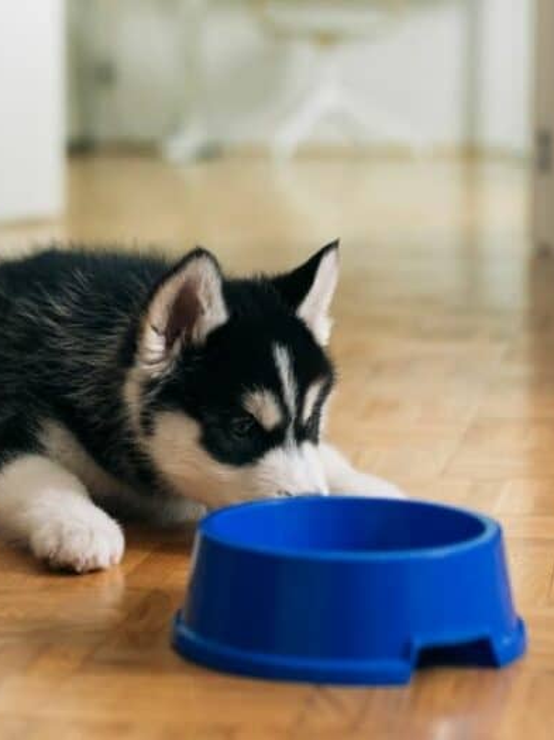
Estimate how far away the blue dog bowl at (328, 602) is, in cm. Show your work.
Edge pixels: (172, 624), (525, 624)
Real size ~ 29.2 cm
Size in the image = 525 - 172 = 353 px
Focal length ~ 1950 px
Distance from the camera = focal length * real size / size in the image = 1950 * 29.2 / 353 = 161.3 cm
